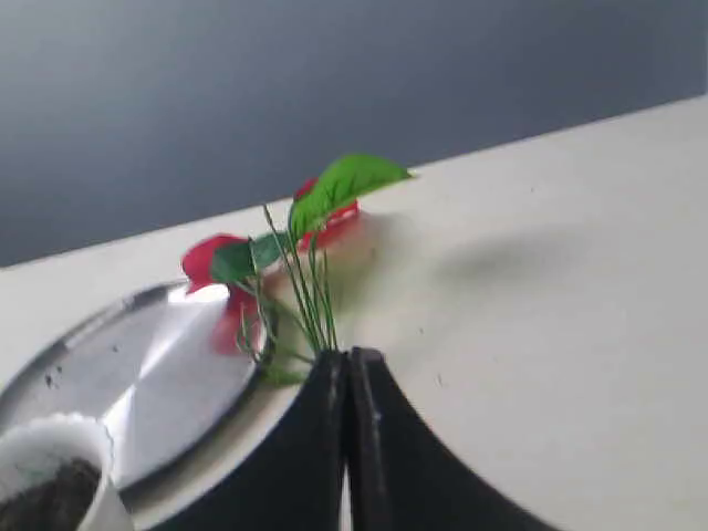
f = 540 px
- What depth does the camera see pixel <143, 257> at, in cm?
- 68.4 cm
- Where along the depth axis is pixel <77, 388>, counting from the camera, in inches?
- 19.4 in
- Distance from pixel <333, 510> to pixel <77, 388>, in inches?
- 19.9 in
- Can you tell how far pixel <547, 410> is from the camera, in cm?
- 33.4 cm
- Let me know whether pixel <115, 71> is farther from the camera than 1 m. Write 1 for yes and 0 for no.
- 0
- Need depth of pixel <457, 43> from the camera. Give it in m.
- 0.822 m
